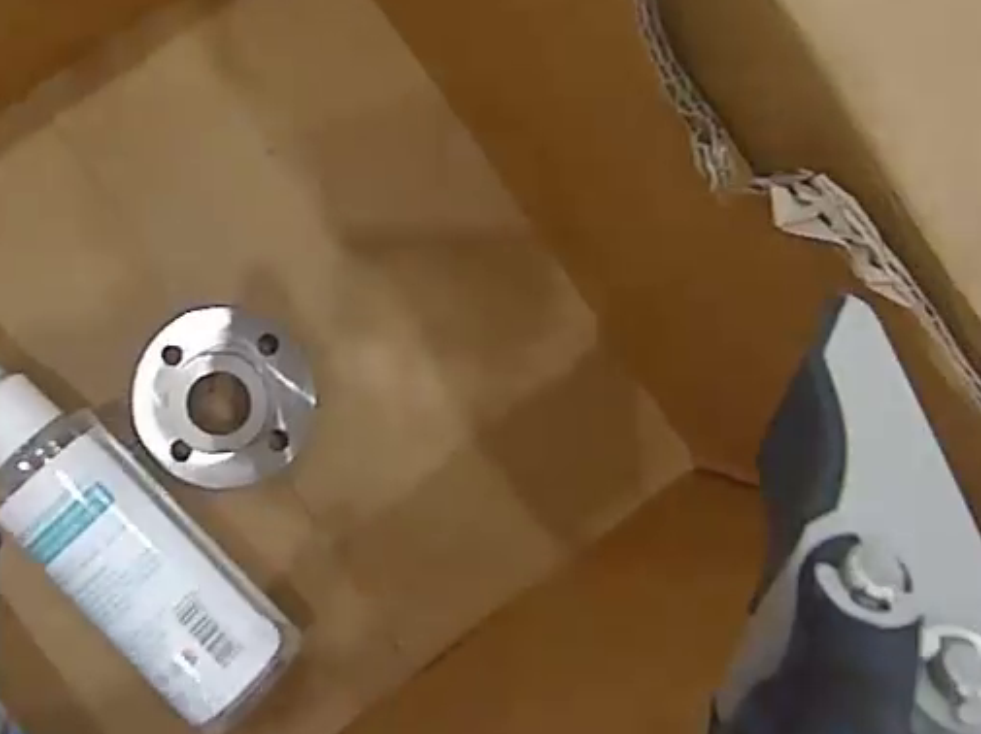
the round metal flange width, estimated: 2.2 in
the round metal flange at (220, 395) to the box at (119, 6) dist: 4.8 in
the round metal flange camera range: 11.3 in
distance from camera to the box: 11.0 in
